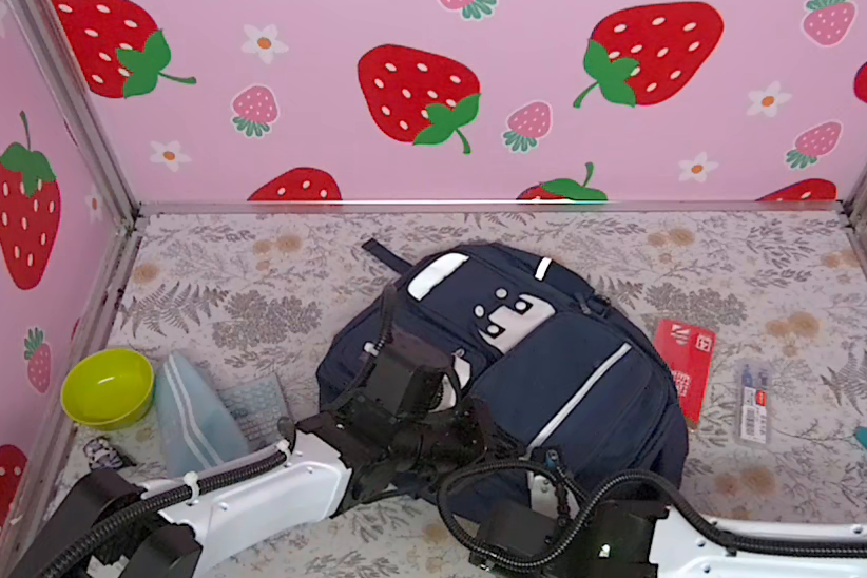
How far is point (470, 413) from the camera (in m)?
0.781
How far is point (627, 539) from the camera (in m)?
0.570
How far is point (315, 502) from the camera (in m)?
0.614
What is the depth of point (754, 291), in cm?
114.0
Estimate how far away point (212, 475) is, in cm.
53.6
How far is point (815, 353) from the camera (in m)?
1.070
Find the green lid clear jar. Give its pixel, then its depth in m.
(127, 389), 0.978 m
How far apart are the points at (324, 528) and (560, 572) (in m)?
0.388
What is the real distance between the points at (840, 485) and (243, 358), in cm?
78.6
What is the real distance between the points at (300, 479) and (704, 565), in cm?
29.8
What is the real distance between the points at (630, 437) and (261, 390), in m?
0.474
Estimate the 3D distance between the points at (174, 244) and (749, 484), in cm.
89.1
